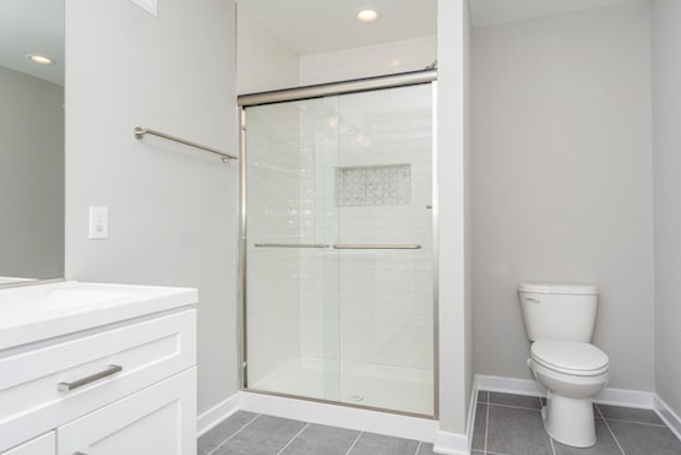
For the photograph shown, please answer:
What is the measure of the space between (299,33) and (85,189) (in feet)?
6.30

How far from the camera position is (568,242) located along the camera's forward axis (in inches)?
105

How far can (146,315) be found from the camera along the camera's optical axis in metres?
1.09

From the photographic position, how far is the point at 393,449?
6.61ft

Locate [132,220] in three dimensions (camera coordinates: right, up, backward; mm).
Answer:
(-894, 32, -1793)

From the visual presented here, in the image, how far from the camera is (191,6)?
2141 millimetres

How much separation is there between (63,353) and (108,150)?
106cm

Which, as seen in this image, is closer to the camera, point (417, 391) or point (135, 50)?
point (135, 50)

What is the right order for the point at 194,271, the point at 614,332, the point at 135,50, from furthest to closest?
1. the point at 614,332
2. the point at 194,271
3. the point at 135,50

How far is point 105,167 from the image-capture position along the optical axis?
167 centimetres

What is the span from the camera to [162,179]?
6.41ft

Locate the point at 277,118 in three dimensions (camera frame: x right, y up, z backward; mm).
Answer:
(-397, 685, -2628)

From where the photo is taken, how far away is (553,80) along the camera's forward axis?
271 cm

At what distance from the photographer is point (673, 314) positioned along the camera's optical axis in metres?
2.26

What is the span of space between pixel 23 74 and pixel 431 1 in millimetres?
2111

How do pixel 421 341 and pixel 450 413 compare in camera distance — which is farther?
pixel 421 341

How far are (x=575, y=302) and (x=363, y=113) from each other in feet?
5.45

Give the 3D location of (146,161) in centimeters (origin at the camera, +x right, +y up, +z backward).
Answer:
(-87, 30, -186)

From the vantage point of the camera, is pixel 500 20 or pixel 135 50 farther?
pixel 500 20

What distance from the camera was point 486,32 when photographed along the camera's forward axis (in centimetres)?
286

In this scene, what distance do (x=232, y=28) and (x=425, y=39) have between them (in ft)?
4.39

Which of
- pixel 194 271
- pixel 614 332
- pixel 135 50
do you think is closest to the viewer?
pixel 135 50

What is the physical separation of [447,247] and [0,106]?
71.3 inches
